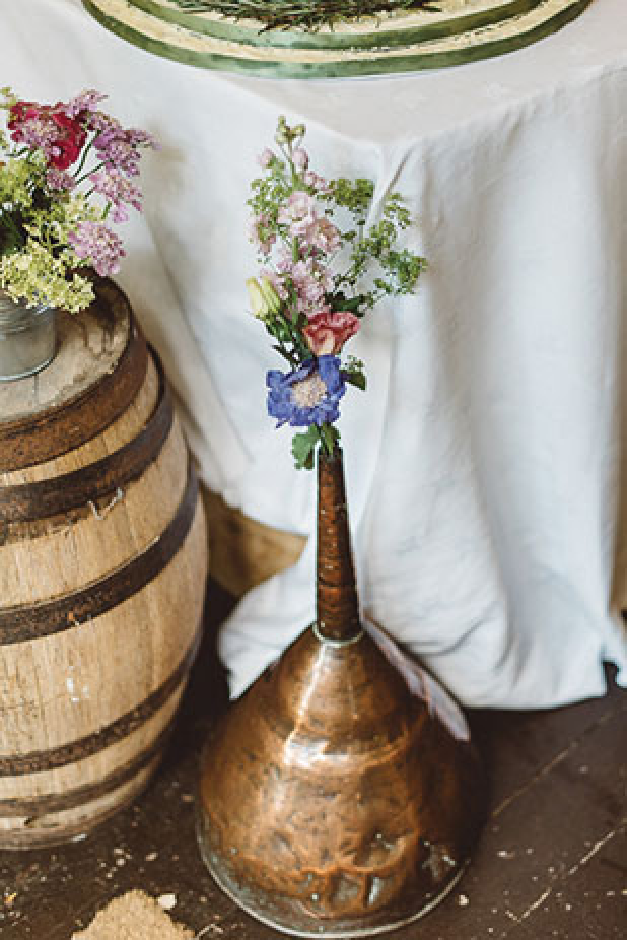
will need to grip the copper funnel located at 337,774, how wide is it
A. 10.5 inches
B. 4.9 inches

A. 10.5 inches

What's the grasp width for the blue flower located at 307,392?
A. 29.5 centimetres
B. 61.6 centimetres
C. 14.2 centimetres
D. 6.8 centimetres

D. 6.8 centimetres

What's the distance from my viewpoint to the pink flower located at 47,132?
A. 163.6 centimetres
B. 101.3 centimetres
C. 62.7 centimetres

A. 163.6 centimetres

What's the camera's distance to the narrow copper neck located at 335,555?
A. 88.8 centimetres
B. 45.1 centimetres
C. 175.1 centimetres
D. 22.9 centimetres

C. 175.1 centimetres

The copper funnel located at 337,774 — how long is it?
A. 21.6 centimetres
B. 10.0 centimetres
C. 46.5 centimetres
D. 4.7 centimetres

C. 46.5 centimetres

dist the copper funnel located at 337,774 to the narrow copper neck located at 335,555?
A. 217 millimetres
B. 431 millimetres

A. 217 millimetres

